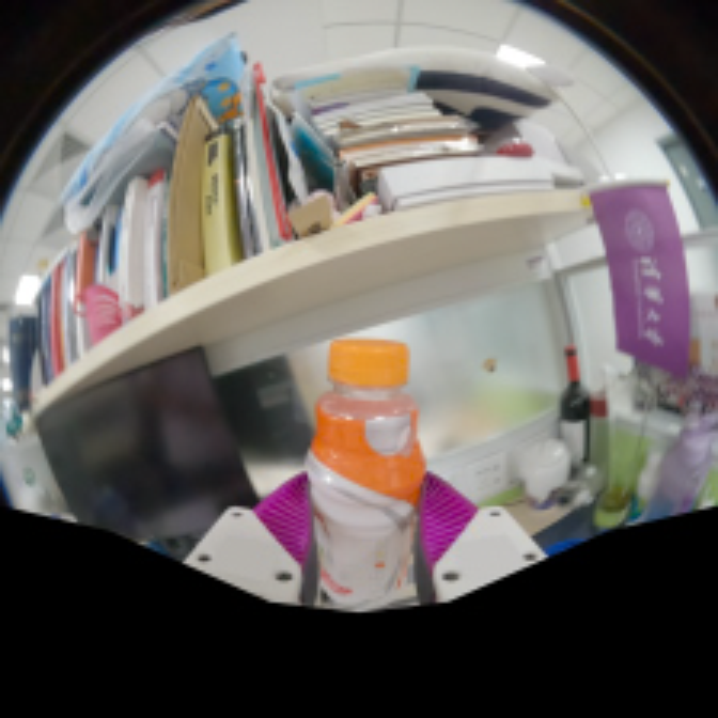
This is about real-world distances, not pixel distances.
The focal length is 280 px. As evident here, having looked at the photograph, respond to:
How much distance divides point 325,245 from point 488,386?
0.41 metres

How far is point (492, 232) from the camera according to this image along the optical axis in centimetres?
23.6

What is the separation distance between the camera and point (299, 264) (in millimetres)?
198

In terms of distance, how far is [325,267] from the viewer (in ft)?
0.72

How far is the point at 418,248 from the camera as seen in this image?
0.24m

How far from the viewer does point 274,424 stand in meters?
0.47

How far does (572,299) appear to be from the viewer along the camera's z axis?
1.348 feet

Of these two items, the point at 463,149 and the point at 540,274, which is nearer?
the point at 463,149

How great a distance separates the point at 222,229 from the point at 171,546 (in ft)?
2.22

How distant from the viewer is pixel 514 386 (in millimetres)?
476

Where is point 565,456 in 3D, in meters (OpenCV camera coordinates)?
(0.344, 0.167, 0.351)

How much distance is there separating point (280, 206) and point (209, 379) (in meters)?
0.30

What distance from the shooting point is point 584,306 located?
38.7cm

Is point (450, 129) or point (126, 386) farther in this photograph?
point (126, 386)

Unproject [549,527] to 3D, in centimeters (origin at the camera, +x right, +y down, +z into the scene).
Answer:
(33.2, 29.9, 33.1)

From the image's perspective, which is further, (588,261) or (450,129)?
(588,261)

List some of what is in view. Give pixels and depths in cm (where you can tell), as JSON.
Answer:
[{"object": "dark bottle", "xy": [578, 411], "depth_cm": 38.1}, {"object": "purple banner", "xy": [645, 274]}, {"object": "wooden shelf", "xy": [322, 290]}, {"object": "dark monitor", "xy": [129, 434], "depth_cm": 33.9}]

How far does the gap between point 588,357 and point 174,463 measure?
783 millimetres
